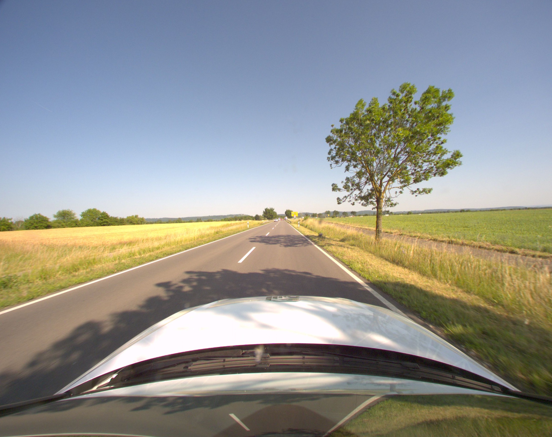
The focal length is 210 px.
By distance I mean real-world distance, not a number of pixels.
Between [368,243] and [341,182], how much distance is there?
362 centimetres

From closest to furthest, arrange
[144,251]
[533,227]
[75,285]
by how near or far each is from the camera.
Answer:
[75,285] < [144,251] < [533,227]

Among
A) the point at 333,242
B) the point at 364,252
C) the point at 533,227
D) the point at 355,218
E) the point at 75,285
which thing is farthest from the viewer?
the point at 355,218

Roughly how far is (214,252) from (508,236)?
16.4m

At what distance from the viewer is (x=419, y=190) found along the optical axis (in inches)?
332

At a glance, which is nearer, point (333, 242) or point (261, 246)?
point (261, 246)

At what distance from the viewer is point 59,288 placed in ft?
15.5

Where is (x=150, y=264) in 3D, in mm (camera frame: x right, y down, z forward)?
(-4520, 1641, 7209)

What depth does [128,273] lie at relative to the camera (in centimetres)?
609

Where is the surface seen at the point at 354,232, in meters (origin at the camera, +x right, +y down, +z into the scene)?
(5.75, 1.18, 15.87)

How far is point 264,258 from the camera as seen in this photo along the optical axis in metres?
8.08

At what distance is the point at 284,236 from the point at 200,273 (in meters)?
12.6

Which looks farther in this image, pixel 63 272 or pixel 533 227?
pixel 533 227

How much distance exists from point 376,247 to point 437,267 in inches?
133

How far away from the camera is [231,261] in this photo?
25.0ft

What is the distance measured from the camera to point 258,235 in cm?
1944

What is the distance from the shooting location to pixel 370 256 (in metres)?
8.48

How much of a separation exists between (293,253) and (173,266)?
15.4ft

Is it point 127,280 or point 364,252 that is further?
point 364,252

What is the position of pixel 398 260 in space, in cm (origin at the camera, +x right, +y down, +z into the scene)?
(439, 157, 766)

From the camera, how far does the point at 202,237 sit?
721 inches

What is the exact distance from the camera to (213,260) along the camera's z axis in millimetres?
7862

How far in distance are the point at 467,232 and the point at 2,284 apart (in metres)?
22.4
